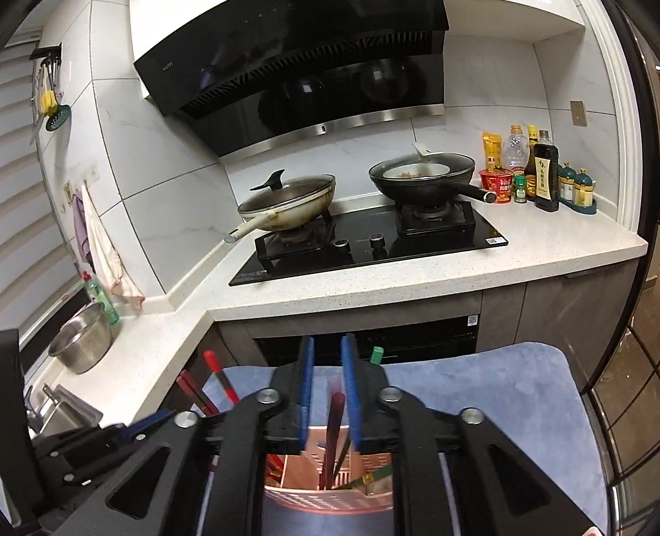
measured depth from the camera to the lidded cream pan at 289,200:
27.7 inches.
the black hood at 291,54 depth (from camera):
21.4 inches.
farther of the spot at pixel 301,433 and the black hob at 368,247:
The black hob at 368,247.
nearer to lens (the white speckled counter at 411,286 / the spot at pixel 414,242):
The white speckled counter at 411,286.
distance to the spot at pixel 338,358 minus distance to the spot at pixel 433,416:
23.7 inches.
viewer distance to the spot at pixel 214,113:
30.2 inches.
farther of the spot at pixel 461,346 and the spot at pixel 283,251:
The spot at pixel 283,251.
